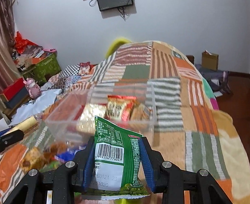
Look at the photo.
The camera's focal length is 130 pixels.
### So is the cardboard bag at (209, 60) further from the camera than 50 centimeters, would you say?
Yep.

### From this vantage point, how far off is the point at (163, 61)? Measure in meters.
Around 0.553 meters.

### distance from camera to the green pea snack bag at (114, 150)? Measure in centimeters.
Around 9.4 centimeters.

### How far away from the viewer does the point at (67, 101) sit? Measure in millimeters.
Around 355 millimeters.

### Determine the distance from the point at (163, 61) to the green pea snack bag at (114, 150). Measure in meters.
Around 0.545 meters.

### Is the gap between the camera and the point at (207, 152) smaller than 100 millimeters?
Nope.

